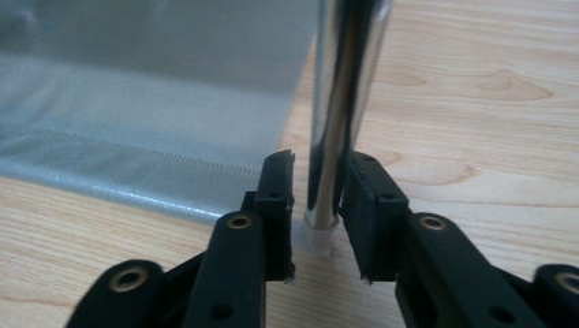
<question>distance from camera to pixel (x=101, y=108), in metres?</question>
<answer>about 0.166 m</answer>
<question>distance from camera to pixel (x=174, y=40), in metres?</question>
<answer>about 0.199 m</answer>
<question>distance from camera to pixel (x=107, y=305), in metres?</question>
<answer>about 0.050 m</answer>
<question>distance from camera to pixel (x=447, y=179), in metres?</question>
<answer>about 0.138 m</answer>
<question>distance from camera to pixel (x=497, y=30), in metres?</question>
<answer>about 0.199 m</answer>
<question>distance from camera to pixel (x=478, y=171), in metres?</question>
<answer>about 0.140 m</answer>
